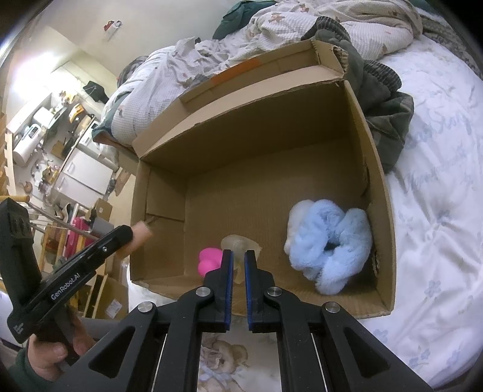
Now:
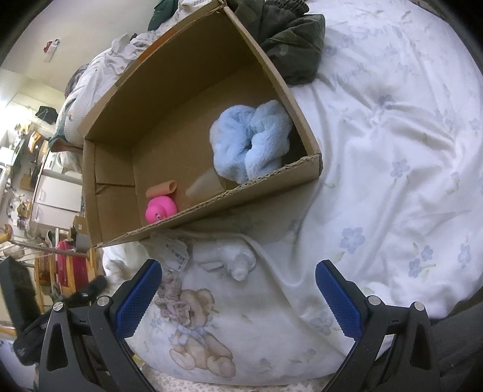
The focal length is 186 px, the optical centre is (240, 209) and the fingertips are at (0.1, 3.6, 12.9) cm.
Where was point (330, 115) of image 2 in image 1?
[398, 227]
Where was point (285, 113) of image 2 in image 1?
[370, 232]
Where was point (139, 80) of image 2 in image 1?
[223, 124]
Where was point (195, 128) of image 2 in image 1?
[268, 190]
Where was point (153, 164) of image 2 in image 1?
[211, 209]
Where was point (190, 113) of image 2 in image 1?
[264, 172]
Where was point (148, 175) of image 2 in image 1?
[203, 217]
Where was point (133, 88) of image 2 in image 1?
[212, 128]
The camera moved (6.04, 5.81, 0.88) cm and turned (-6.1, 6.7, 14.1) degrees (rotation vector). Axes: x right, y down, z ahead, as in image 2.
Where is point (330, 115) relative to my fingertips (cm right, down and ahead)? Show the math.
In image 1: (398, 227)
Lens distortion: too large to triangulate
Depth ≈ 16.6 cm
Right of the camera ≈ 9.8 cm
Down from the camera ≈ -10.2 cm
Offset = (right, down, depth) − fingertips = (9.8, -10.2, 16.6) − (0.1, 3.6, 12.9) = (9.7, -13.8, 3.7) cm
Between the fingers? no
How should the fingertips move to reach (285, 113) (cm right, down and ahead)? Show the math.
In image 1: (370, 232)
Lens distortion: too large to triangulate
Depth ≈ 13.4 cm
Right of the camera ≈ 3.7 cm
Down from the camera ≈ -7.8 cm
Offset = (right, down, depth) − fingertips = (3.7, -7.8, 13.4) − (0.1, 3.6, 12.9) = (3.6, -11.4, 0.5) cm
Between the fingers? no
